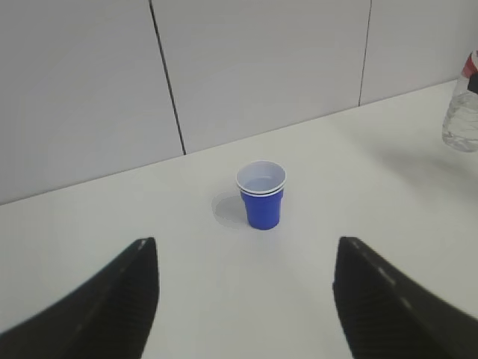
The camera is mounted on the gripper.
If the arm adds an item to the right end of the row formed by the bottle near (x=460, y=125) and the cup, which one does it go next to, the bottle near (x=460, y=125) or the cup?
Answer:
the bottle
If a person described the bottle near (x=460, y=125) as being to the left of the cup here, did they get it right?
Answer:
no
Rotating the picture 90 degrees counterclockwise, which would sit farther right, the bottle near (x=460, y=125) or the cup?
Answer:
the cup
